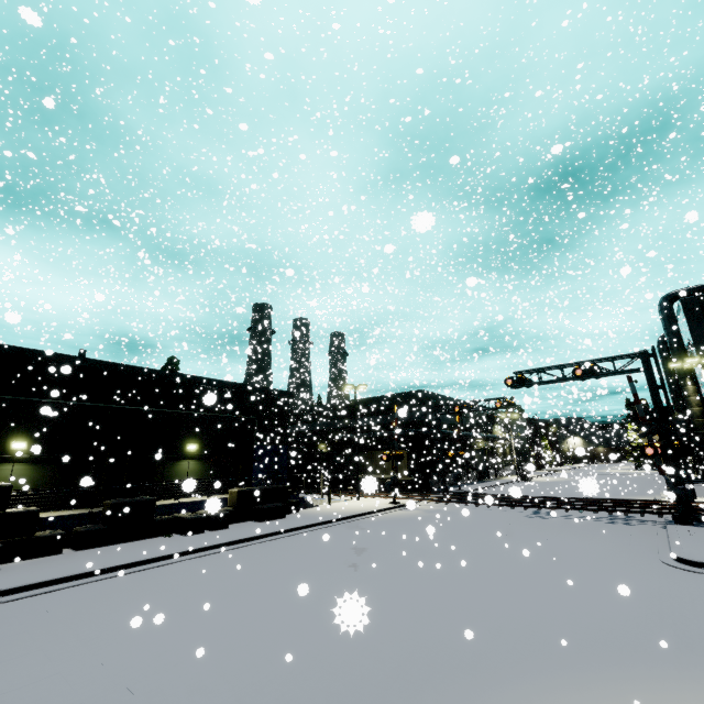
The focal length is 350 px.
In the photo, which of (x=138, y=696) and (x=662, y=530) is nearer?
(x=138, y=696)

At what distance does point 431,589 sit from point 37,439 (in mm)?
18314

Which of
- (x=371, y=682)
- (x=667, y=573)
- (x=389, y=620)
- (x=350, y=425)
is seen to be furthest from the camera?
(x=350, y=425)

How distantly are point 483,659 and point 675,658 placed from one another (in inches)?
141

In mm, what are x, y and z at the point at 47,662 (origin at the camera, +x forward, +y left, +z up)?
(6949, 6005, -6135)

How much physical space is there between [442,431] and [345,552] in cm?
2780

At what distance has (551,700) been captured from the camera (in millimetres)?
5555

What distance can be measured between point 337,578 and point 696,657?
865 cm

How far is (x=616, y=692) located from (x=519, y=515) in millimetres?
18637

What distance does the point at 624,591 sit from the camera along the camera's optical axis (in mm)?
3812

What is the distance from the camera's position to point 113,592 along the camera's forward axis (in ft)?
35.0

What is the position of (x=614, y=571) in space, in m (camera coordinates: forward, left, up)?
(11.51, -8.58, -7.17)

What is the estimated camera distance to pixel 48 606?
971cm

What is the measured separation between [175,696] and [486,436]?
50674 millimetres

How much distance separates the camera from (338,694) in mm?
5797

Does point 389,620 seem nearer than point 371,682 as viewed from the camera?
No

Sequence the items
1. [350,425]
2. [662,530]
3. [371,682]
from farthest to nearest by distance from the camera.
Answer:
[350,425]
[662,530]
[371,682]

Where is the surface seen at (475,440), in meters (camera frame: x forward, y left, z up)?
(48.12, -16.92, -12.11)

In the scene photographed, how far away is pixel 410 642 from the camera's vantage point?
737 centimetres

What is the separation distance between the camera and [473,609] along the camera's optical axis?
8883 mm

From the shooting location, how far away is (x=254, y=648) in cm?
729

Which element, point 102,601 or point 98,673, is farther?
point 102,601

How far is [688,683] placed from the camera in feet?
19.3
